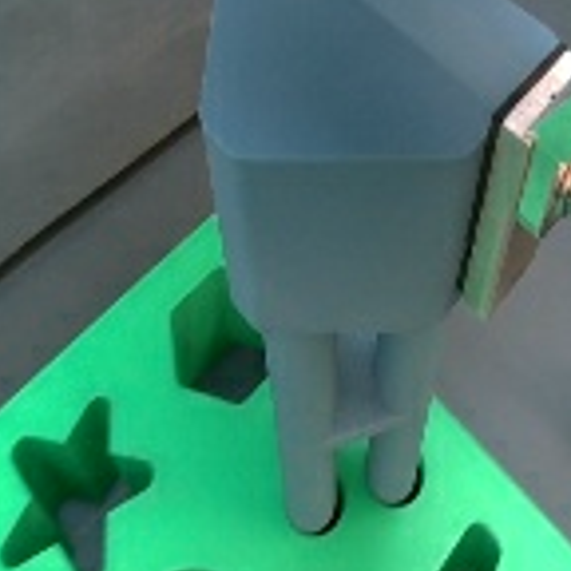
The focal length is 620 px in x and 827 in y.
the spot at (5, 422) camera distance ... 25.8 cm
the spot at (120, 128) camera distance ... 37.9 cm
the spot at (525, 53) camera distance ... 11.7 cm
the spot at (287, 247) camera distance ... 12.2 cm
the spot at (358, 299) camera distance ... 13.1 cm
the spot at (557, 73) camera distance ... 11.5 cm
